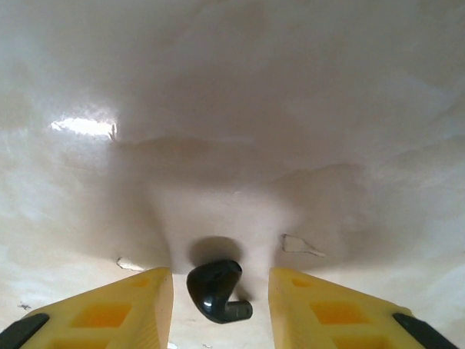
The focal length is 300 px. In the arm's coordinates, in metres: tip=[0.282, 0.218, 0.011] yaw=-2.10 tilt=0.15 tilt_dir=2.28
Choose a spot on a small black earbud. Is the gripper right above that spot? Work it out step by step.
Small black earbud: pixel (211, 283)
Where the gripper would land: (221, 282)
Offset right in the image ≈ -0.002 m
Offset up in the image ≈ 0.003 m
Image right, in the arm's axes = (cos(yaw), sin(yaw)) = (cos(-2.10), sin(-2.10)) = (-0.505, -0.863)
Image up, in the arm's axes = (-sin(yaw), cos(yaw)) = (0.863, -0.505)
Move = offset right · image right + offset up · image up = -0.002 · (-0.505, -0.863) + 0.003 · (0.863, -0.505) = (0.004, 0.000) m
New position = tip + move = (0.282, 0.218) + (0.004, 0.000) = (0.286, 0.218) m
Distance to move = √(0.004² + 0.000²) = 0.004 m
Lined up (within 0.02 m)? 0.004 < 0.02, so yes
